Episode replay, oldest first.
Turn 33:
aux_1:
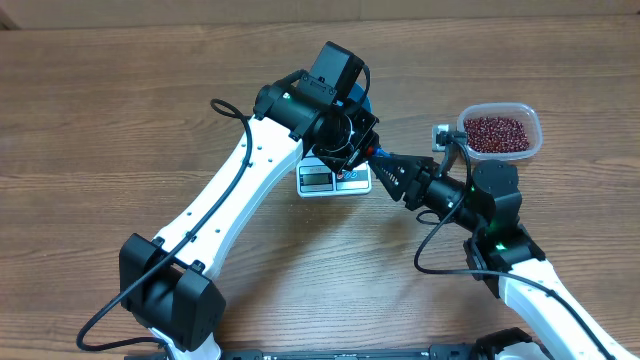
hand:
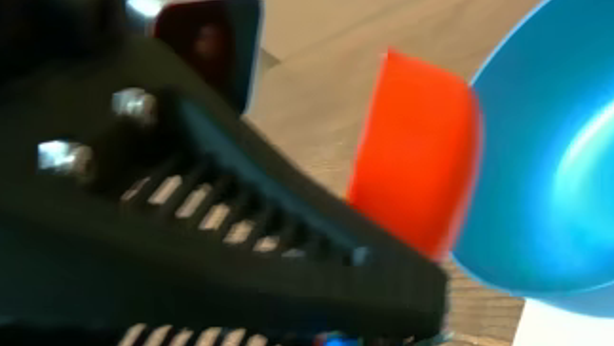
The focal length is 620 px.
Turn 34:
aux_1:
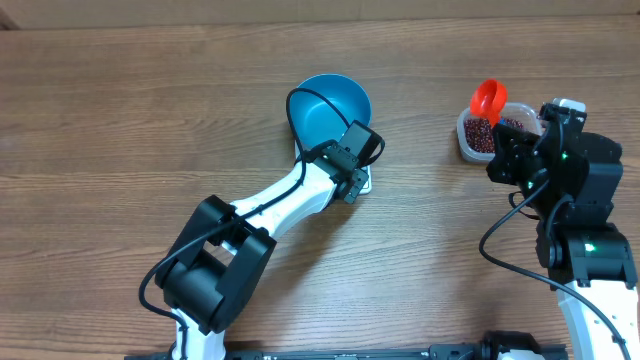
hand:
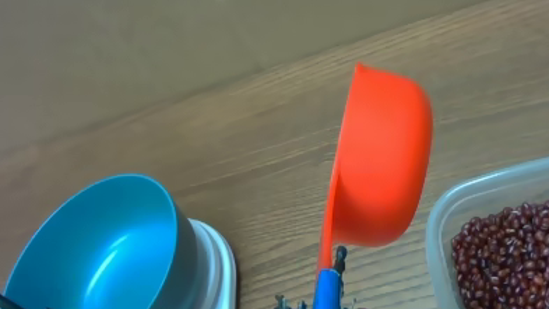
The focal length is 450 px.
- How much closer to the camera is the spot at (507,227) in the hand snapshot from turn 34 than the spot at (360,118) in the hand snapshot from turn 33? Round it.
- 35cm
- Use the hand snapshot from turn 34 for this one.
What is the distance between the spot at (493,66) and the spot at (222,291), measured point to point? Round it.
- about 34cm
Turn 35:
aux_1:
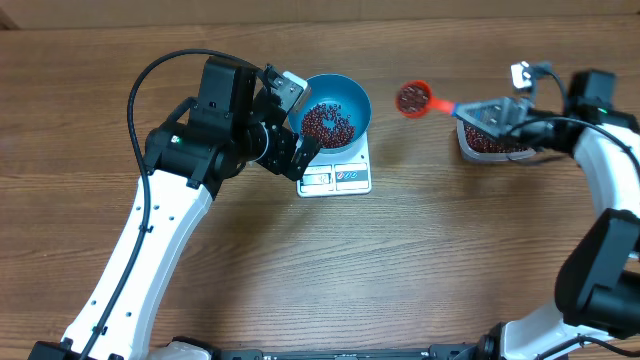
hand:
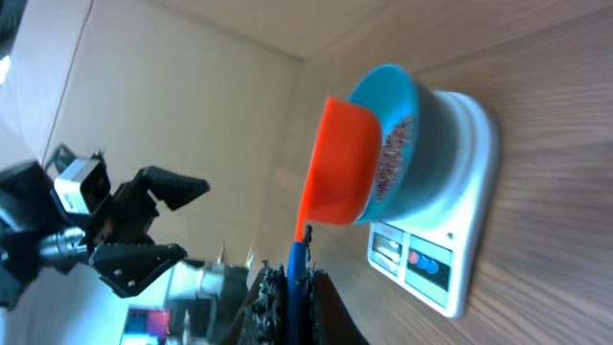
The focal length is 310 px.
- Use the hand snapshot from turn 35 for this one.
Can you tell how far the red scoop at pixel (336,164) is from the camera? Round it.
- about 13cm
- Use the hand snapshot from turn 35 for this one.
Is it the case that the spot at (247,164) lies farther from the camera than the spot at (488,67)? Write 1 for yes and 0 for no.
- 1
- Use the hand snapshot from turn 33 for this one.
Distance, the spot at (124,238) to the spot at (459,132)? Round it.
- about 8cm
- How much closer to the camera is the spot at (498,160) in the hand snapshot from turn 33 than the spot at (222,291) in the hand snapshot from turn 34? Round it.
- 8cm
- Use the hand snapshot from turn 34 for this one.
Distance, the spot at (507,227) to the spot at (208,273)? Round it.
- about 24cm
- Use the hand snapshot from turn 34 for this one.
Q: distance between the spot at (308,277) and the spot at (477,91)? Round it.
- about 24cm
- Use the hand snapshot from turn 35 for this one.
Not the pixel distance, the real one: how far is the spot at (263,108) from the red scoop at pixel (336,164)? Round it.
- about 98cm
